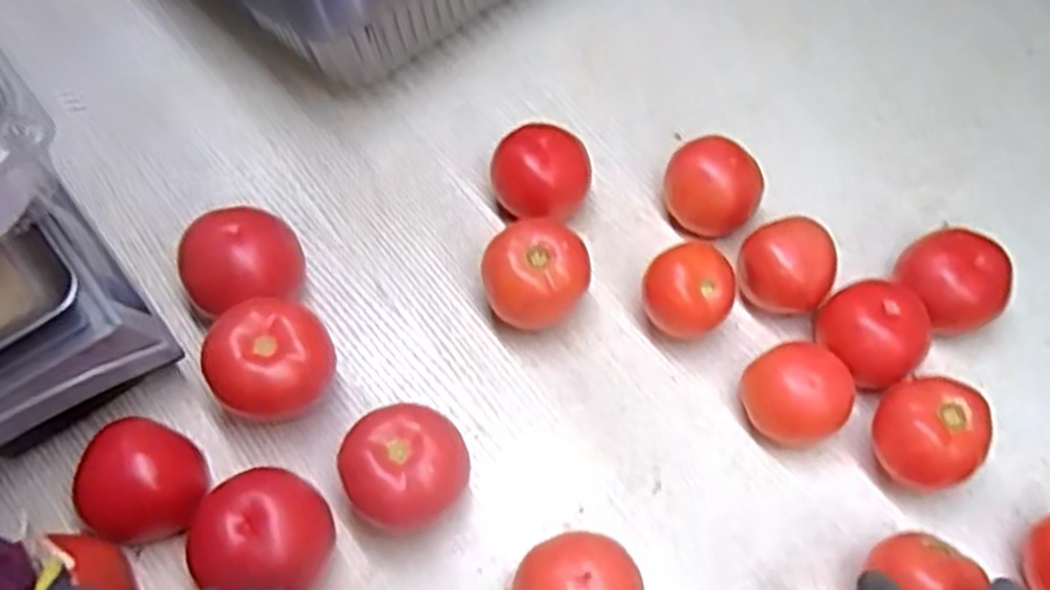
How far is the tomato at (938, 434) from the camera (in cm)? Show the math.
Edges: (870, 434), (992, 434)
Actual size ≈ 7.5 cm
Apparent size = 992 − 870 = 122 px
Focal length ≈ 800 px
Distance from the camera = focal length × actual size / apparent size = 800 × 7.5 / 122 = 49.2 cm
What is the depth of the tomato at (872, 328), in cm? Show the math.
Edges: (841, 289), (913, 372)
Actual size ≈ 7.2 cm
Apparent size = √((913 − 841)² + (372 − 289)²) = 110 px
Distance from the camera = focal length × actual size / apparent size = 800 × 7.2 / 110 = 52.4 cm
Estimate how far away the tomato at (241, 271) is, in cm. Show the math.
Edges: (179, 278), (301, 244)
Actual size ≈ 8.1 cm
Apparent size = √((301 − 179)² + (278 − 244)²) = 127 px
Distance from the camera = focal length × actual size / apparent size = 800 × 8.1 / 127 = 51.0 cm
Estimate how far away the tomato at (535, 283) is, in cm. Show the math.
Edges: (536, 219), (536, 333)
Actual size ≈ 7.4 cm
Apparent size = 333 − 219 = 114 px
Distance from the camera = focal length × actual size / apparent size = 800 × 7.4 / 114 = 51.9 cm
